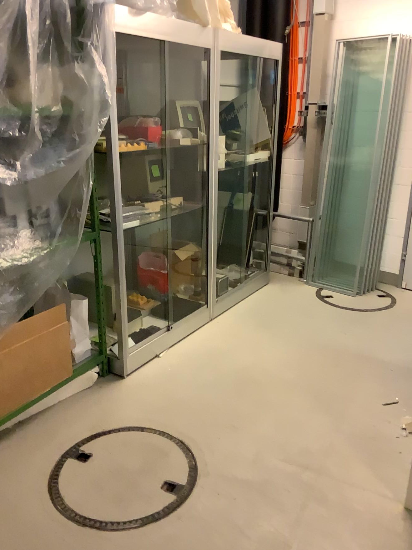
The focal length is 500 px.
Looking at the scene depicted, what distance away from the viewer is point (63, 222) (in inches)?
99.0

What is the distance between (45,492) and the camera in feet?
6.87

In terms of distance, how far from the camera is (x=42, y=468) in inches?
87.8

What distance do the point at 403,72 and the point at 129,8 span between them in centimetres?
242

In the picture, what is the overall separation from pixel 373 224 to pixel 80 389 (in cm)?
283

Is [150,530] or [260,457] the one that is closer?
[150,530]

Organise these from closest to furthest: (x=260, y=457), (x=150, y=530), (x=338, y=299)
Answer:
(x=150, y=530), (x=260, y=457), (x=338, y=299)

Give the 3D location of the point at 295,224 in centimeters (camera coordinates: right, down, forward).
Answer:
(86, -48, 476)

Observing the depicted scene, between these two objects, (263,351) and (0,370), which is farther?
(263,351)

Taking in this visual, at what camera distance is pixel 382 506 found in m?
2.03

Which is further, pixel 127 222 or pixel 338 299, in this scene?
pixel 338 299

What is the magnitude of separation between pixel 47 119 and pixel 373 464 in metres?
2.14

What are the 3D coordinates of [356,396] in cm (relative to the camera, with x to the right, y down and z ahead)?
(84, 67, 278)

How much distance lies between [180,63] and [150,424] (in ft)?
9.85

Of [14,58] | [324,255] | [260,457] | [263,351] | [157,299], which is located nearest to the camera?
[14,58]

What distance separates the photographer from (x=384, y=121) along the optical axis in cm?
409

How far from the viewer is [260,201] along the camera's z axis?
465cm

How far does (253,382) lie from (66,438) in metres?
1.11

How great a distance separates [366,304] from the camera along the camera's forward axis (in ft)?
13.3

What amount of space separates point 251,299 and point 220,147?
133cm

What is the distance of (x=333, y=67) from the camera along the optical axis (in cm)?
434

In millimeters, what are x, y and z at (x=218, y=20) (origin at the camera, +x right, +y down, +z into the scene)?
(83, -1671, 3251)

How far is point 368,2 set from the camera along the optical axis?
4066 millimetres
